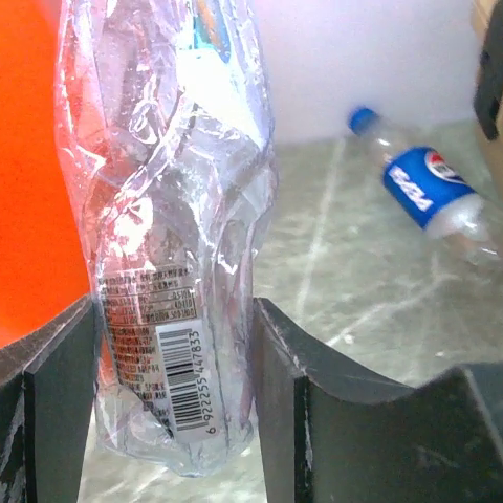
Quick check: is the blue label at pixel [423, 183] more than 120 mm wide? (yes/no) No
To place the blue label at pixel [423, 183] at the horizontal centre of the image, should we move it left or right? Left
